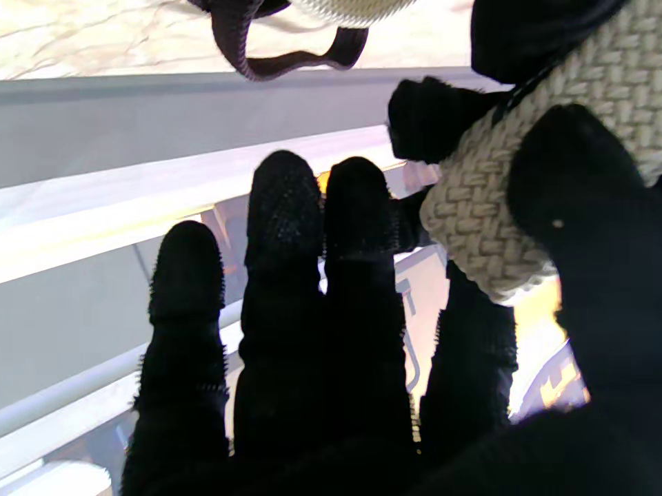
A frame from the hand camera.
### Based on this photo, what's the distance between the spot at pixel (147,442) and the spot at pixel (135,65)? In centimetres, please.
around 36.0 centimetres

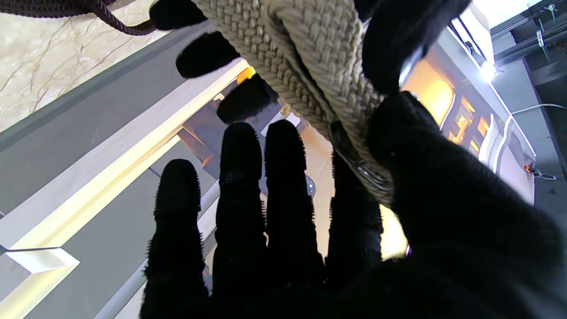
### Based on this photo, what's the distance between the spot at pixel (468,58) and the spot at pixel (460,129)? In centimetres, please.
around 43.0 centimetres

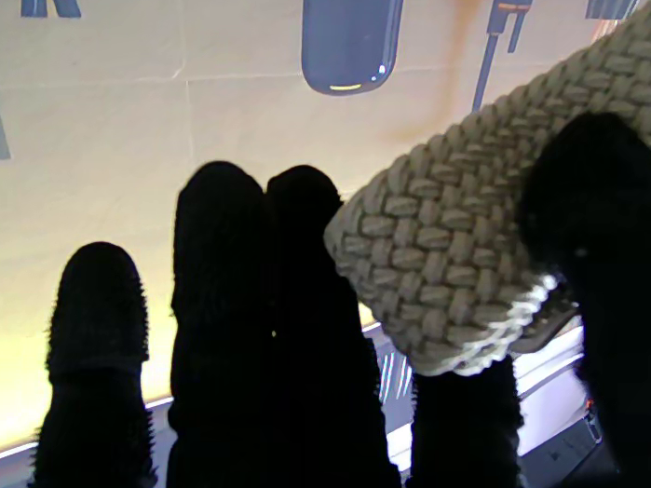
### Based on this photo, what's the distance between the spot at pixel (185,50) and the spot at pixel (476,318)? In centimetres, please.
around 29.7 centimetres

